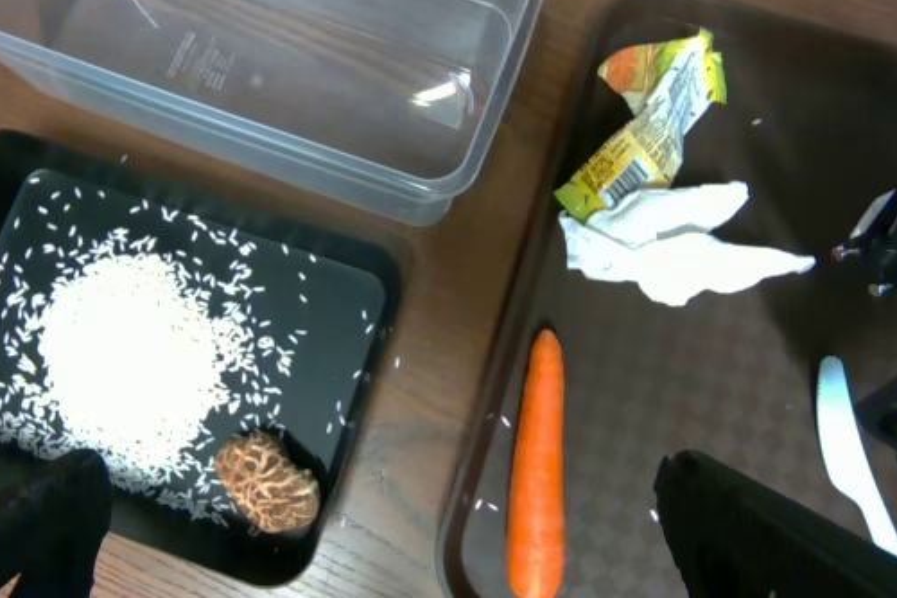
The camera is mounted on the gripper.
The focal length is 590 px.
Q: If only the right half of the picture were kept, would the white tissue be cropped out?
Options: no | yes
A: no
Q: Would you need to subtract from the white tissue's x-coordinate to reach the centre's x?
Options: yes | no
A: yes
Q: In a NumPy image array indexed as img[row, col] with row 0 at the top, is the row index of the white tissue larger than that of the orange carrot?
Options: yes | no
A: no
